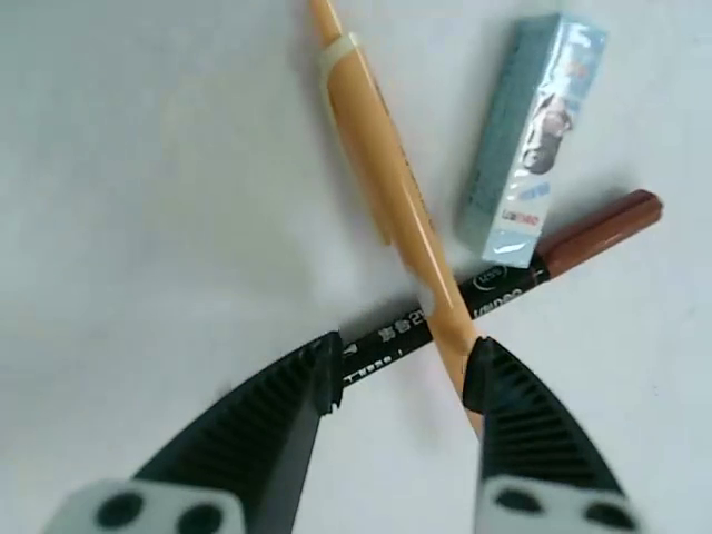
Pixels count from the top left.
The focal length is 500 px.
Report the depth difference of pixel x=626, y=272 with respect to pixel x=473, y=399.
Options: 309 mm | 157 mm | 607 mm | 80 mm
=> 80 mm
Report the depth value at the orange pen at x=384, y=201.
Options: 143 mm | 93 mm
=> 143 mm
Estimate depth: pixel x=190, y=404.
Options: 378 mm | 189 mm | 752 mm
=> 189 mm
